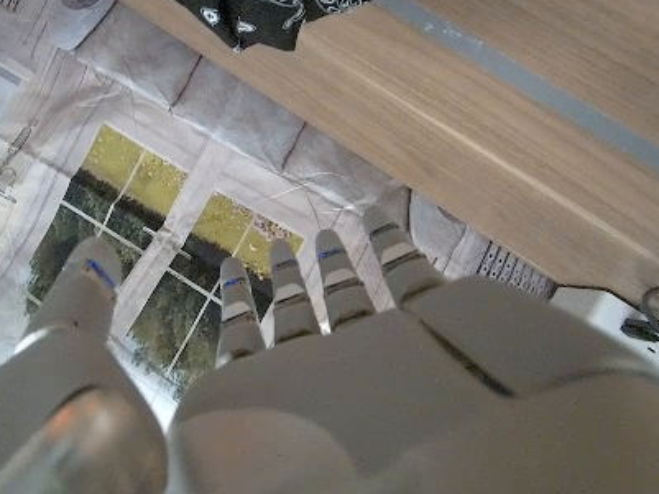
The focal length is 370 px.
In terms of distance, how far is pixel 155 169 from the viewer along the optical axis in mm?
497

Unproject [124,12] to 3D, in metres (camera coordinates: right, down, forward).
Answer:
(-0.317, -0.337, 0.510)

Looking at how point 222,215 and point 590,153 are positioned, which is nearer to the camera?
point 590,153

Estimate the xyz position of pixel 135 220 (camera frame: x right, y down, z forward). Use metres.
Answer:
(-0.281, -0.035, 0.481)

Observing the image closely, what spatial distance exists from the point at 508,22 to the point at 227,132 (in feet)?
1.201

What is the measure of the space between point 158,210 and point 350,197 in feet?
0.905

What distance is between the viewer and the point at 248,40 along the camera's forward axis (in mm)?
315

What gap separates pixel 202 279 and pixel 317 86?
267mm

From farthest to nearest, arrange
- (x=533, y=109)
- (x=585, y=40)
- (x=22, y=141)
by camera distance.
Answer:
(x=22, y=141), (x=533, y=109), (x=585, y=40)

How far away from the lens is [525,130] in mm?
339

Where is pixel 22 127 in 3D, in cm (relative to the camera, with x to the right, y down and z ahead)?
(-48.0, -17.5, 48.1)

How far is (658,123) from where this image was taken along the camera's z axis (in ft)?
0.915

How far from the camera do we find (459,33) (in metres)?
0.281

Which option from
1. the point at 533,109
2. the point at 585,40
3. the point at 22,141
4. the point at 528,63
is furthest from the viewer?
the point at 22,141

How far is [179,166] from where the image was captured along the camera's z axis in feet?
1.648

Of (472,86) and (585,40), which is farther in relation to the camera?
(472,86)

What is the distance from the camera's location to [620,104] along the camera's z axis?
278mm

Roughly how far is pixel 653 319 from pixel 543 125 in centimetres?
26.4

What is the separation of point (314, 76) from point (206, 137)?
18.9 centimetres

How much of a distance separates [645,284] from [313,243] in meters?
0.347

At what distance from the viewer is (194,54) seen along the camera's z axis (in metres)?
0.521

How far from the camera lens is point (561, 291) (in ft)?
1.893

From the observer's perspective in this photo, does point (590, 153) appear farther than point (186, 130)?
No
